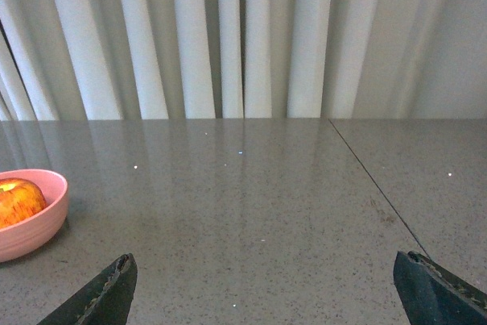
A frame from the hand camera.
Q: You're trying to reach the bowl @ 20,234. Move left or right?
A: left
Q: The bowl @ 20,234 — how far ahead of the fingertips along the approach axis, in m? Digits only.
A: 0.151
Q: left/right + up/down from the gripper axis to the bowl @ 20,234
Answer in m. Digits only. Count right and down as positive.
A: [-0.197, 0.109]
